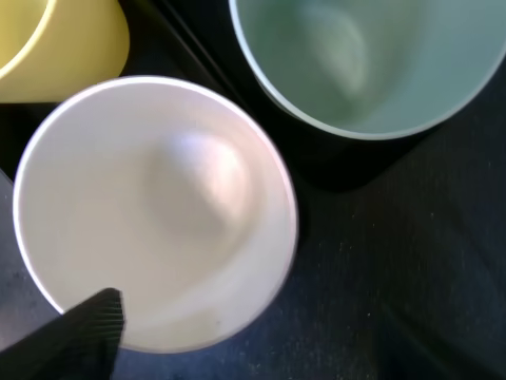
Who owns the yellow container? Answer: Can't tell from the photo.
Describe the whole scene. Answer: A whitish round container sits at the left, seen from above with its open top facing the camera. Parts of a yellow one and a pale green one show along the top edge. The surface beneath is dark and speckled, and blurry dark gripper parts show at the bottom.
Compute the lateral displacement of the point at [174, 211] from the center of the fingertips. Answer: Best guess: 37 millimetres to the left.
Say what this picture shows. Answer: Three round, empty cup-like containers, one white, one pale green and one yellow, are seen on a dark surface.
